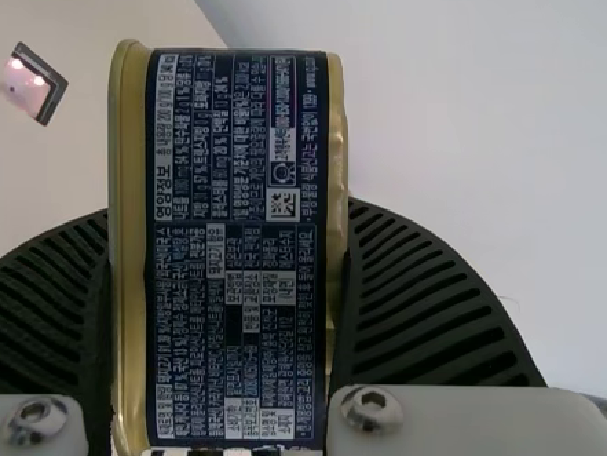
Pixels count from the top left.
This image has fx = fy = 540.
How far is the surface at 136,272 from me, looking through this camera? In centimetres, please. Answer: 10.4 cm
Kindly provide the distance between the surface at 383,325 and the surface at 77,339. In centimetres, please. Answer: 5.0 cm
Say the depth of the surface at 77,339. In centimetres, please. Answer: 8.5 cm
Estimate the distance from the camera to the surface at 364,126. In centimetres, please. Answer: 86.6 cm
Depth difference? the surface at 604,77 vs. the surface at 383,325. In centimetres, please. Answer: 56.8 cm
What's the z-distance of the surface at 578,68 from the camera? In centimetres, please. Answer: 65.8 cm
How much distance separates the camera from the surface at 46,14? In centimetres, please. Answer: 49.8 cm
